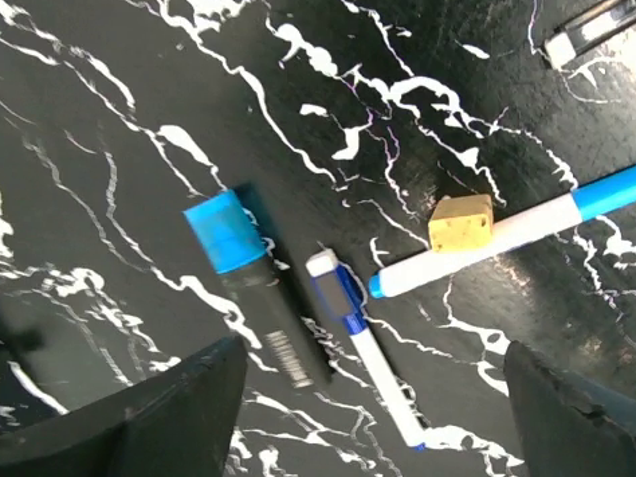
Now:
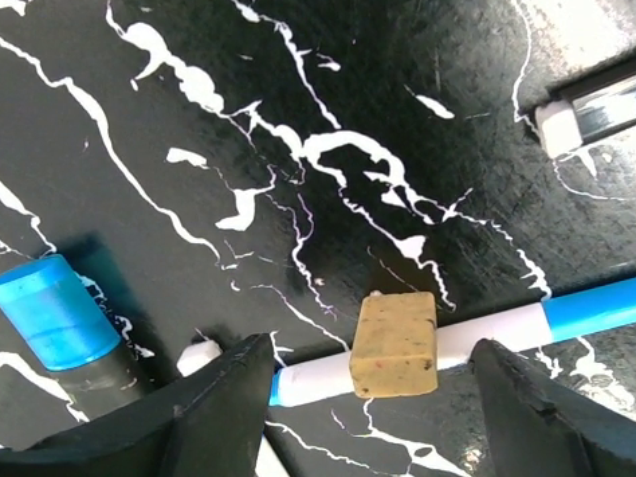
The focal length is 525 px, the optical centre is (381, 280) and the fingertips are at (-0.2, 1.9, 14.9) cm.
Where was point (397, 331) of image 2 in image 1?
[462, 209]
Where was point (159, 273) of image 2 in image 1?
[294, 200]
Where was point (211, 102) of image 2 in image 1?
[329, 69]
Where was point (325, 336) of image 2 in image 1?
[411, 238]
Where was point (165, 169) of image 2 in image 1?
[299, 121]
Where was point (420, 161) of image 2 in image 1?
[469, 92]
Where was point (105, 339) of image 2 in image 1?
[256, 248]
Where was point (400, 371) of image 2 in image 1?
[463, 228]
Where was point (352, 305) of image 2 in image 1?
[429, 209]
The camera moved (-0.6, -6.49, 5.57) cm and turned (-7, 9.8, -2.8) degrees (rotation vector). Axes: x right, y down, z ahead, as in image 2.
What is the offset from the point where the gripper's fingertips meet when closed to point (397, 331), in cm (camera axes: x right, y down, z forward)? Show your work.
In image 1: (462, 209)
Lens distortion: small
Corrected for the turn = (462, 209) rotated by (7, -9.8, 2.8) degrees = (377, 145)
Parallax in y = 145 - 331 = -186 px
Pixels from centre = 145 - 280 = -135 px
Depth = (focal length * move down - pixels from centre * move ahead) / parallax = (525 * (-6.49) - (-135) * 5.57) / (-186) = (-3407.25 - (-751.95)) / (-186) = -2655.3 / (-186) = 14.3 cm
Right of the camera = (x - centre x) * depth / focal length = (397 - 381) * 14.3 / 525 = 0.4 cm
Down from the camera = (y - centre y) * depth / focal length = (331 - 280) * 14.3 / 525 = 1.4 cm
From the fingertips = (right, down, depth) - fingertips = (0.4, 1.4, 14.3) - (-0.2, 1.9, 14.9) = (0.6, -0.5, -0.6) cm
Would closing now pinch that exact spot? yes
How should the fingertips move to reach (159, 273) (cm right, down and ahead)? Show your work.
In image 1: (294, 200)
Lens distortion: small
Corrected for the turn = (294, 200) rotated by (7, -9.8, 2.8) degrees = (200, 121)
Parallax in y = 121 - 273 = -152 px
Pixels from centre = 121 - 280 = -159 px
Depth = (focal length * move down - pixels from centre * move ahead) / parallax = (525 * (-6.49) - (-159) * 5.57) / (-152) = (-3407.25 - (-885.63)) / (-152) = -2521.62 / (-152) = 16.6 cm
Right of the camera = (x - centre x) * depth / focal length = (159 - 381) * 16.6 / 525 = -7.0 cm
Down from the camera = (y - centre y) * depth / focal length = (273 - 280) * 16.6 / 525 = -0.2 cm
From the fingertips = (right, down, depth) - fingertips = (-7.0, -0.2, 16.6) - (-0.2, 1.9, 14.9) = (-6.8, -2.1, 1.7) cm
Would closing now pinch that exact spot? no
